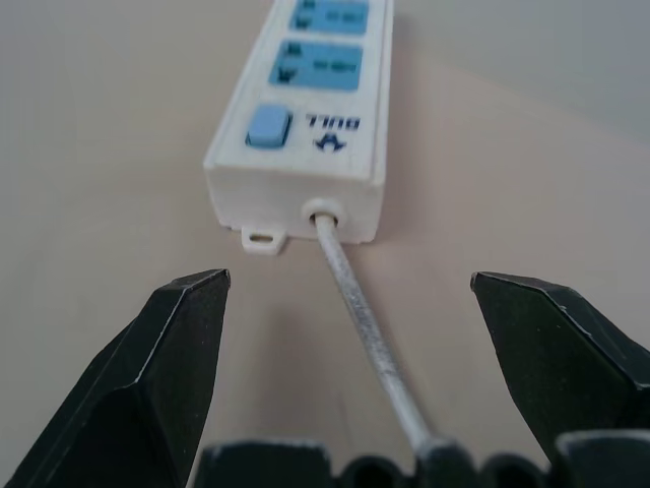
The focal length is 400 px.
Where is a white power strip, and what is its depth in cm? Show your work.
Location: (297, 153)
Edges: (222, 121), (386, 129)
Size in the image = sqrt((386 - 222)^2 + (129 - 121)^2) = 164 px
Real size: about 6.1 cm
Depth = focal length * real size / size in the image = 400 * 6.1 / 164 = 14.9 cm
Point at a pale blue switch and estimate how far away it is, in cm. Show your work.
Location: (271, 119)
Edges: (251, 122), (287, 131)
Size in the image = sqrt((287 - 251)^2 + (131 - 122)^2) = 37 px
Real size: about 1.4 cm
Depth = focal length * real size / size in the image = 400 * 1.4 / 37 = 15.1 cm
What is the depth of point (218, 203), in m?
0.15
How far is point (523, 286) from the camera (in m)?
0.08
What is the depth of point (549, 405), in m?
0.07
